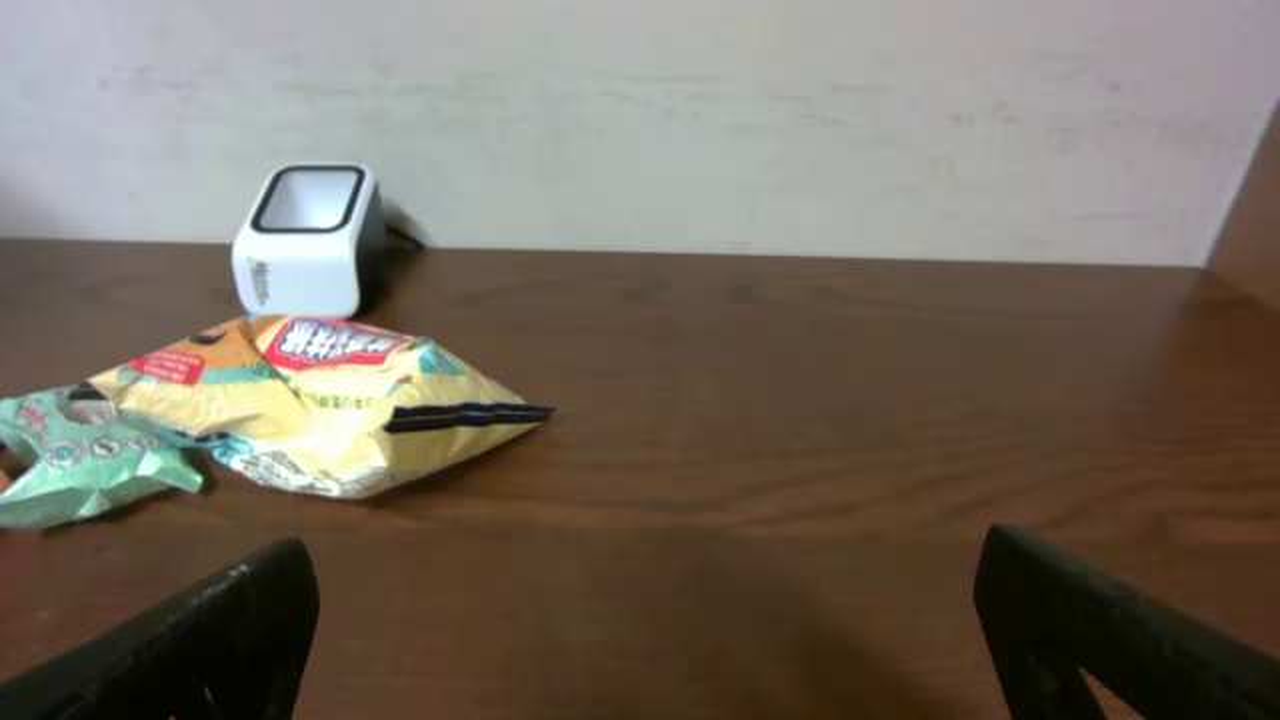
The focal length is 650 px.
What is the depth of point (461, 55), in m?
0.53
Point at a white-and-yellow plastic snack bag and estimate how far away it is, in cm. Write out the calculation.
Position in the image: (331, 407)
Edge pixels: (99, 375), (517, 434)
Size in pixels = sqrt((517 - 99)**2 + (434 - 375)**2) = 422 px
Actual size ~ 22.5 cm
Distance from the camera = focal length * actual size / size in pixels = 650 * 22.5 / 422 = 34.7 cm
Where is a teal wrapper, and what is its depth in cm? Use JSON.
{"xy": [101, 463], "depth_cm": 31.1}
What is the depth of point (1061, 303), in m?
0.54
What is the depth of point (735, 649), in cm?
26.6
